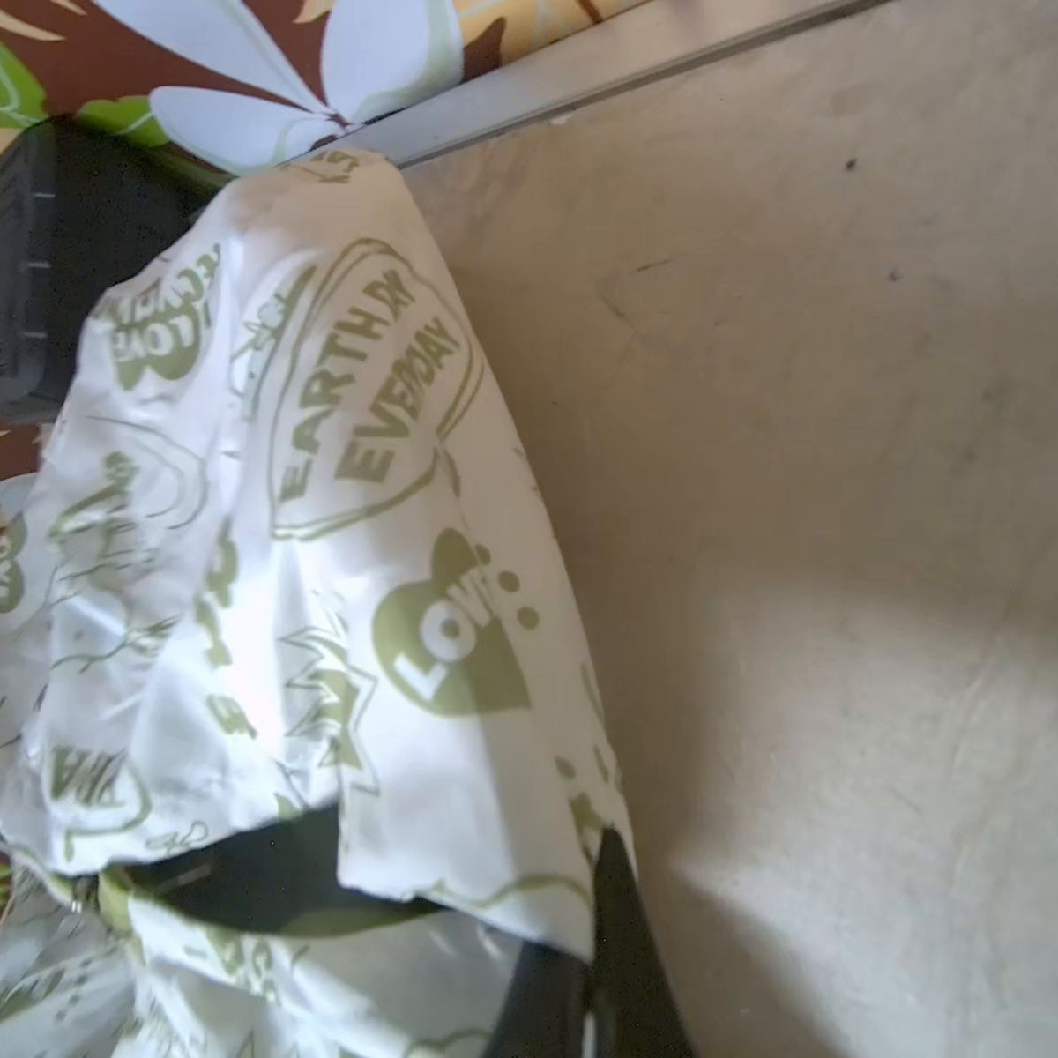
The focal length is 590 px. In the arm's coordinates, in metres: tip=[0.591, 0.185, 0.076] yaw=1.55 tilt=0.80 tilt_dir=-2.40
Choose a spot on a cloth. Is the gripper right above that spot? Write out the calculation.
Cloth: at (265, 622)
Going straight down, the gripper lands at: (586, 866)
Offset right in the image ≈ -0.061 m
Offset up in the image ≈ 0.034 m
Image right, in the arm's axes = (cos(yaw), sin(yaw)) = (cos(1.55), sin(1.55)) = (0.021, 1.000)
Image up, in the arm's axes = (-sin(yaw), cos(yaw)) = (-1.000, 0.021)
Move = offset right × image right + offset up × image up = -0.061 × (0.021, 1.000) + 0.034 × (-1.000, 0.021) = (-0.035, -0.060) m
Target = tip + move = (0.591, 0.185) + (-0.035, -0.060) = (0.556, 0.125) m
Length of the move = √((-0.035)² + (-0.060)²) = 0.069 m
Lined up (within 0.02 m)? 0.069 ≥ 0.02, so no
